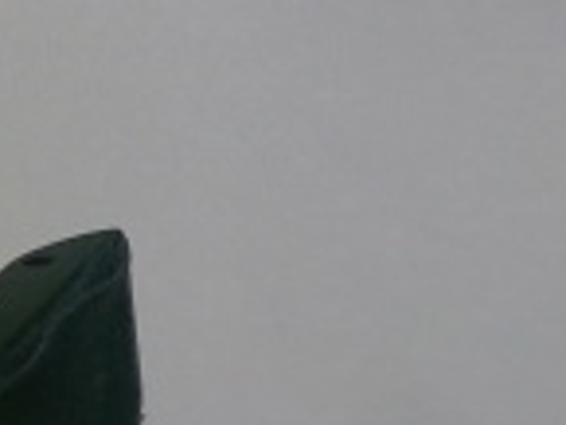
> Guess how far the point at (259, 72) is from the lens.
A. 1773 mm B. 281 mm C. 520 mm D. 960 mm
B
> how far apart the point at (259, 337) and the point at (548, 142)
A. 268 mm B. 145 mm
B
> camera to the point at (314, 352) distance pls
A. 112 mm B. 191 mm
B
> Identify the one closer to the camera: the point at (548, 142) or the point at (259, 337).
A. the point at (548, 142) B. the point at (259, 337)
B
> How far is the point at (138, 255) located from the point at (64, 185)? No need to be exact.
30 mm.
